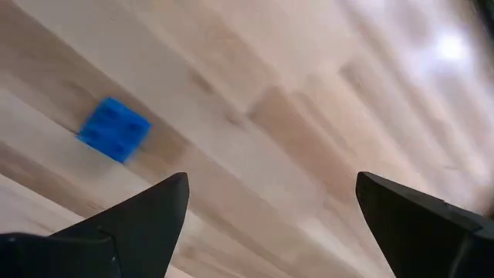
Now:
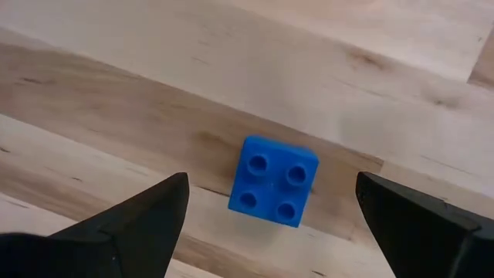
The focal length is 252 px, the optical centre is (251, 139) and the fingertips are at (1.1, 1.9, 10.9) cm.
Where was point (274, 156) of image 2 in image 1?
[124, 114]
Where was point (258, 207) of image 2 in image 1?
[99, 143]
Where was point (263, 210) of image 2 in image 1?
[103, 146]
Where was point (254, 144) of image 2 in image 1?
[111, 104]
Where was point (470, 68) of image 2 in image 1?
[249, 108]
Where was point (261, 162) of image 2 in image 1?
[113, 114]
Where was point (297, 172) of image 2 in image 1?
[137, 128]
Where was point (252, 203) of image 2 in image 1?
[96, 139]
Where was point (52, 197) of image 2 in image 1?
out of view
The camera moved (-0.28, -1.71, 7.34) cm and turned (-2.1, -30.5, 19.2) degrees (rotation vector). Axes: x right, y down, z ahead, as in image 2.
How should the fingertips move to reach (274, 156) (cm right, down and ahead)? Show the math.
Match in image 1: (124, 114)
Lens distortion: small
Without the rotation = (124, 114) rotated by (2.1, 30.5, -19.2) degrees = (263, 125)
Disparity in y = 125 - 156 = -31 px
Pixels from centre = 125 - 139 = -14 px
Depth = (focal length * move down - pixels from centre * move ahead) / disparity = (252 * (-1.71) - (-14) * 7.34) / (-31) = (-430.92 - (-102.76)) / (-31) = -328.16 / (-31) = 10.6 cm
Right of the camera = (x - centre x) * depth / focal length = (274 - 251) * 10.6 / 252 = 1.0 cm
Down from the camera = (y - centre y) * depth / focal length = (156 - 139) * 10.6 / 252 = 0.7 cm
From the fingertips = (right, down, depth) - fingertips = (1.0, 0.7, 10.6) - (1.1, 1.9, 10.9) = (-0.1, -1.2, -0.3) cm
Would closing now pinch that exact spot? maybe
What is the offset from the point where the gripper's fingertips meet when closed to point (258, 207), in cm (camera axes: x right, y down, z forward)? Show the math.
Match in image 1: (99, 143)
Lens distortion: small
Without the rotation = (99, 143) rotated by (2.1, 30.5, -19.2) degrees = (253, 156)
Disparity in y = 156 - 207 = -51 px
Pixels from centre = 156 - 139 = 17 px
Depth = (focal length * move down - pixels from centre * move ahead) / disparity = (252 * (-1.71) - 17 * 7.34) / (-51) = (-430.92 - 124.78) / (-51) = -555.7 / (-51) = 10.9 cm
Right of the camera = (x - centre x) * depth / focal length = (258 - 251) * 10.9 / 252 = 0.3 cm
Down from the camera = (y - centre y) * depth / focal length = (207 - 139) * 10.9 / 252 = 2.9 cm
From the fingertips = (right, down, depth) - fingertips = (0.3, 2.9, 10.9) - (1.1, 1.9, 10.9) = (-0.8, 1.0, 0.0) cm
Would closing now pinch that exact spot? maybe
